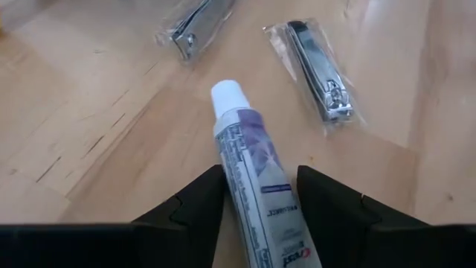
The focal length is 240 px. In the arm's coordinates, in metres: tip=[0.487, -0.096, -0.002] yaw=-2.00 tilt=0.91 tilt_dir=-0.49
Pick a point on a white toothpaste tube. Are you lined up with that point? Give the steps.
White toothpaste tube: at (249, 155)
Where the gripper would land, going straight down: (262, 178)
Error right in the picture ≈ -0.008 m
Error up in the picture ≈ 0.002 m
Picture right, in the arm's axes = (cos(yaw), sin(yaw)) = (cos(-2.00), sin(-2.00)) = (-0.416, -0.909)
Picture up, in the arm's axes = (-sin(yaw), cos(yaw)) = (0.909, -0.416)
Move = error right × picture right + error up × picture up = -0.008 × (-0.416, -0.909) + 0.002 × (0.909, -0.416) = (0.005, 0.006) m
New position = tip + move = (0.487, -0.096) + (0.005, 0.006) = (0.492, -0.090) m
Distance to move = √(0.005² + 0.006²) = 0.008 m
Lined up (within 0.02 m)? 0.008 < 0.02, so yes
